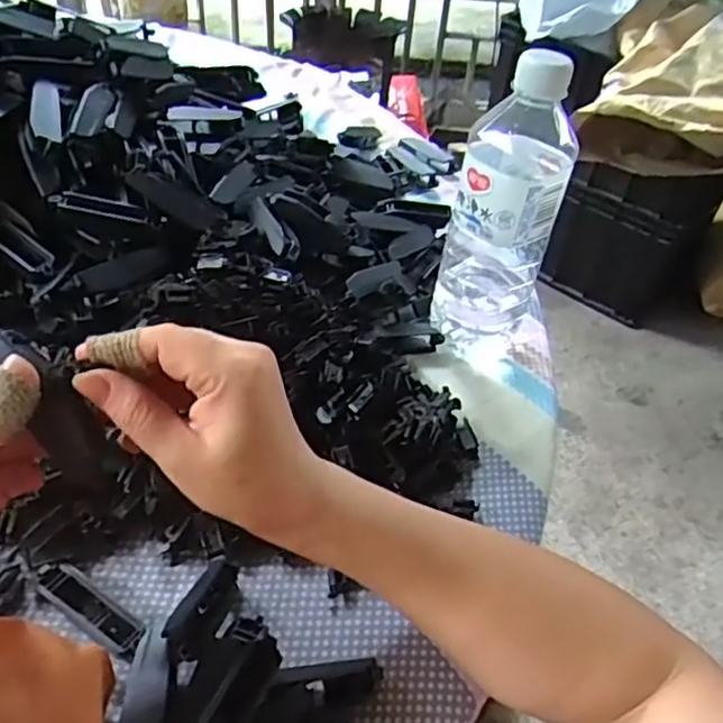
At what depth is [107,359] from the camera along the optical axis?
28.8 cm

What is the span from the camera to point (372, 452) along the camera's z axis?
0.411 metres

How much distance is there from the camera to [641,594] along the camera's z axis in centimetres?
134.0

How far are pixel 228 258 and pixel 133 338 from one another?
18.9cm

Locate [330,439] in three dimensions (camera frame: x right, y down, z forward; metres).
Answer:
(-0.018, 0.046, 0.406)

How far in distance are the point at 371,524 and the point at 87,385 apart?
13.7cm

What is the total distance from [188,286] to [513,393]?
23.8 cm

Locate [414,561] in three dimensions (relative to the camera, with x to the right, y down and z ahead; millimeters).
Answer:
(25, 93, 319)

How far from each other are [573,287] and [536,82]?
1.751 meters

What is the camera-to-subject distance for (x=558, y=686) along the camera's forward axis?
314mm

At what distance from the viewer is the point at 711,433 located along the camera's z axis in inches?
65.04

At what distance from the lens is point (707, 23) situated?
1.641m

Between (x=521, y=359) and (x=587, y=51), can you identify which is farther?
(x=587, y=51)

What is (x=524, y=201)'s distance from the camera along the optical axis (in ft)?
1.408

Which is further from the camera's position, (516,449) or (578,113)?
(578,113)

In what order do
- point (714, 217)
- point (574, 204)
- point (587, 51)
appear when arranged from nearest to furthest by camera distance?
1. point (587, 51)
2. point (574, 204)
3. point (714, 217)

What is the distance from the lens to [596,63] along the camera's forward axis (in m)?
1.759

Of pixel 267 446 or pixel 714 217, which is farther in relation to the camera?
pixel 714 217

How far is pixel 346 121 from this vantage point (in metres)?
0.795

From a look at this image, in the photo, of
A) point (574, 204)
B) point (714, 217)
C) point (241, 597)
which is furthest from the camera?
point (714, 217)

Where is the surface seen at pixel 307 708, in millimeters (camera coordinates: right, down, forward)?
(-24, 156, 311)

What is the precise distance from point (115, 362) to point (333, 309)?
0.741 ft

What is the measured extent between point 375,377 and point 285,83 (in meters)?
0.582
